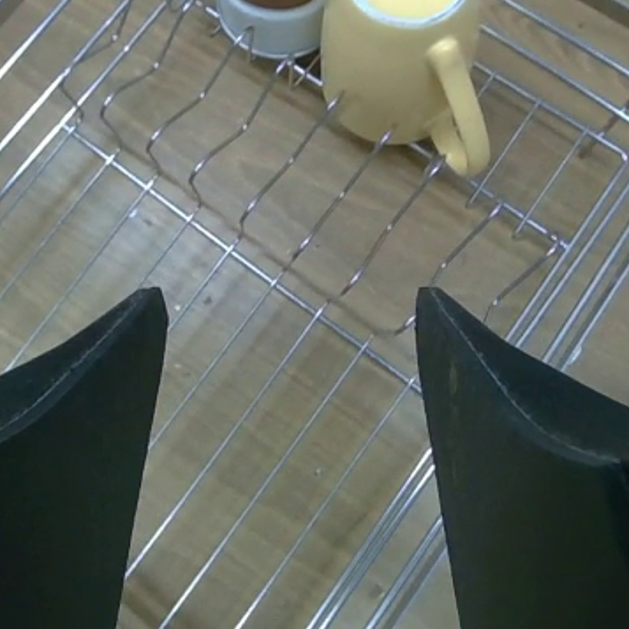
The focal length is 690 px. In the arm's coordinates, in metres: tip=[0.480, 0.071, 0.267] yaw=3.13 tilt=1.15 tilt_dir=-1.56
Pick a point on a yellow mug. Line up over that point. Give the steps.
Yellow mug: at (404, 6)
Where the gripper would land: (334, 370)
Offset right in the image: about 0.037 m
Offset up in the image: about 0.143 m
Image right, in the arm's axes = (cos(yaw), sin(yaw)) = (cos(3.13), sin(3.13)) = (-1.000, 0.012)
Image up, in the arm's axes = (-sin(yaw), cos(yaw)) = (-0.012, -1.000)
Move = offset right * image right + offset up * image up = 0.037 * (-1.000, 0.012) + 0.143 * (-0.012, -1.000) = (-0.039, -0.143) m
Goal = tip + move = (0.480, 0.071) + (-0.039, -0.143) = (0.441, -0.072) m
Length of the move = sqrt((-0.039)^2 + (-0.143)^2) = 0.148 m
Lined up to begin with (within 0.02 m)? 0.148 >= 0.02, so no
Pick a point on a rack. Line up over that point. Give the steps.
Rack: at (94, 148)
Where the gripper would land: (334, 370)
Offset right in the image: about -0.136 m
Offset up in the image: about 0.125 m
Image right, in the arm's axes = (cos(yaw), sin(yaw)) = (cos(3.13), sin(3.13)) = (-1.000, 0.012)
Image up, in the arm's axes = (-sin(yaw), cos(yaw)) = (-0.012, -1.000)
Move = offset right * image right + offset up * image up = -0.136 * (-1.000, 0.012) + 0.125 * (-0.012, -1.000) = (0.135, -0.127) m
Goal = tip + move = (0.480, 0.071) + (0.135, -0.127) = (0.615, -0.056) m
Length of the move = sqrt(0.135^2 + (-0.127)^2) = 0.185 m
Lined up to begin with (within 0.02 m)? 0.185 >= 0.02, so no
